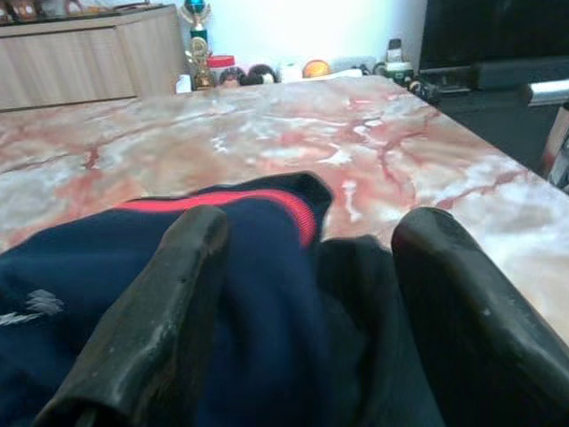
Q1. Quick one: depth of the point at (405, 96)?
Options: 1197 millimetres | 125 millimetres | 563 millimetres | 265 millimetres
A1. 563 millimetres

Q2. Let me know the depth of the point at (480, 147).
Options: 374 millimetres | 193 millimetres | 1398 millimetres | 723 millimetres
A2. 374 millimetres

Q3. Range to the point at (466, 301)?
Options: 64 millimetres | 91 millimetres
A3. 64 millimetres

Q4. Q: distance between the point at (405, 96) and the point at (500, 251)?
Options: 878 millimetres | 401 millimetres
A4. 401 millimetres

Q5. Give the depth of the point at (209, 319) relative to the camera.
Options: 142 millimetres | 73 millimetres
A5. 73 millimetres

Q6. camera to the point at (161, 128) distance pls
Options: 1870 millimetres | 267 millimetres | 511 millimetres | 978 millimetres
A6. 511 millimetres

